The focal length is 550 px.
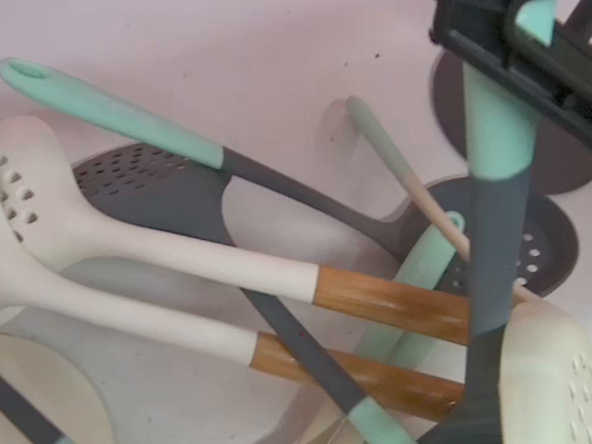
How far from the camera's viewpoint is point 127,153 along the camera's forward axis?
0.310 meters

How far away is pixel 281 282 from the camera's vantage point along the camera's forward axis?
231mm

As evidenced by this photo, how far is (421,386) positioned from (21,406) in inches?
7.27

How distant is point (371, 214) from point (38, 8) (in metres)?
0.266

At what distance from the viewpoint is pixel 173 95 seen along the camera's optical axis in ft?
1.263

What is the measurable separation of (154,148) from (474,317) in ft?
0.650

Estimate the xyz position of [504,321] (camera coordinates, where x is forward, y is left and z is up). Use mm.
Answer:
(174, -66, -30)

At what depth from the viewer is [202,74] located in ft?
1.303

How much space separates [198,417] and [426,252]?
0.504 feet

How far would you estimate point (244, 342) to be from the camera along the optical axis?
9.71 inches

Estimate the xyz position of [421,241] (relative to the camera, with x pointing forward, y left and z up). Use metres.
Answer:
(0.321, -0.072, -0.012)

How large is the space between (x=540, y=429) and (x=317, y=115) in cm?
28.1

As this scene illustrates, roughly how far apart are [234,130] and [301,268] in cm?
17.0

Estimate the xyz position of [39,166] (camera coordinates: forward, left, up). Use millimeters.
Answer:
(274, 127, 24)

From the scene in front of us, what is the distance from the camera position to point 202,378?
0.295 m

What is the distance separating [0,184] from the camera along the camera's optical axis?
0.272 m

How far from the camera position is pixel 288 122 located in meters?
0.390

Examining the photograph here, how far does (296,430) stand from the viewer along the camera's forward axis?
28.9cm
